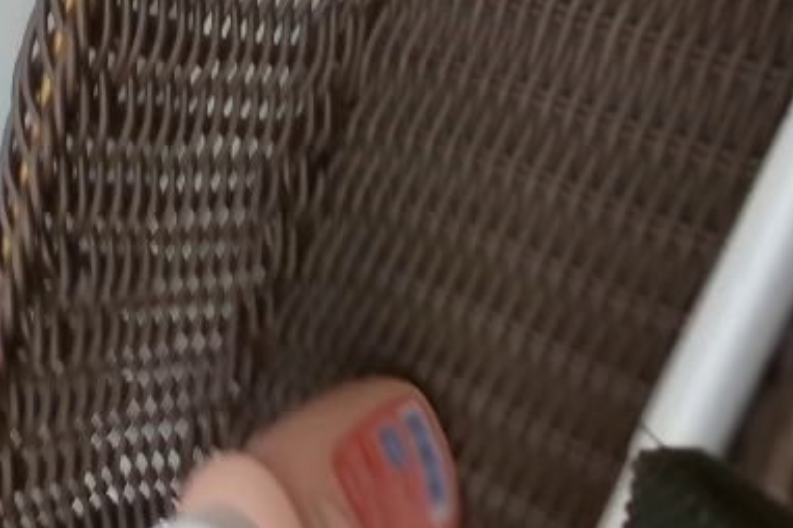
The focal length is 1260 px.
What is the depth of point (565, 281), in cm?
32.5
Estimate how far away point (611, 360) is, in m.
0.318
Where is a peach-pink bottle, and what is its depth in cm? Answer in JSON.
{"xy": [345, 514], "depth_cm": 29.4}
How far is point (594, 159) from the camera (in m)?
0.317
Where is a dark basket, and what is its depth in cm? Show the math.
Location: (171, 202)
Edge pixels: (13, 89), (716, 249)
Apparent span = √((716 − 13)² + (249 − 89)²) = 721 px
Actual span ≈ 17.3 cm
Distance from the camera = focal length × actual span / apparent span = 1260 × 17.3 / 721 = 30.2 cm
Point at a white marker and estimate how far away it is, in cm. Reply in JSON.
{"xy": [771, 283], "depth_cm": 28.4}
